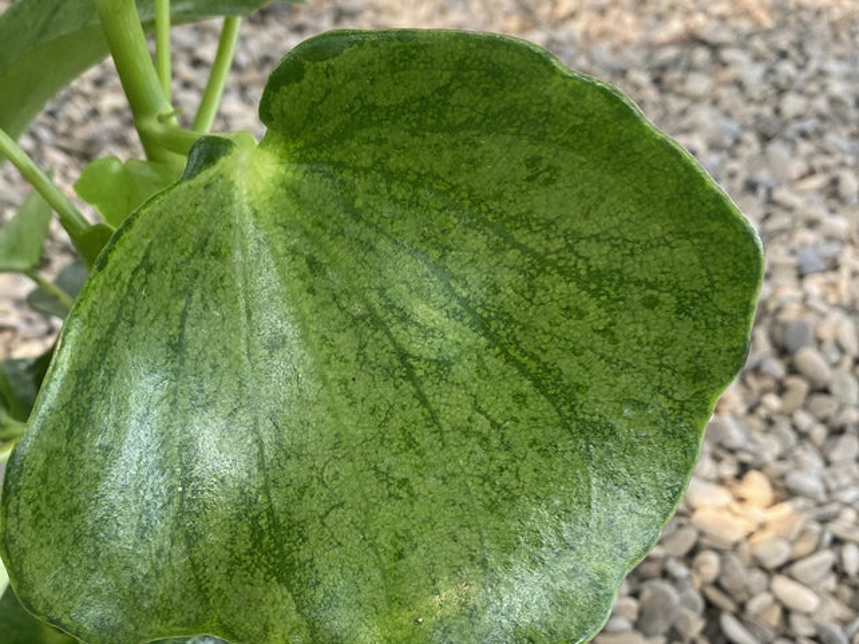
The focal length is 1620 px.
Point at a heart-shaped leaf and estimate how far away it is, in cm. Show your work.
Position in the image: (387, 380)
Edge pixels: (66, 627), (687, 155)
Span in the image = √((687 - 66)² + (627 - 155)²) = 780 px
True span ≈ 12.3 cm
Distance = focal length × true span / span in the image = 1620 × 12.3 / 780 = 25.5 cm
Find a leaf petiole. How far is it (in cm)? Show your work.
Position in the image: (217, 76)
Edge pixels: (201, 131), (236, 16)
Span in the image = √((236 - 201)² + (131 - 16)²) = 120 px
True span ≈ 2.5 cm
Distance = focal length × true span / span in the image = 1620 × 2.5 / 120 = 33.8 cm
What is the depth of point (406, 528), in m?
0.25
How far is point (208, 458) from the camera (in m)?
0.26
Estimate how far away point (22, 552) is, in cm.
25.5
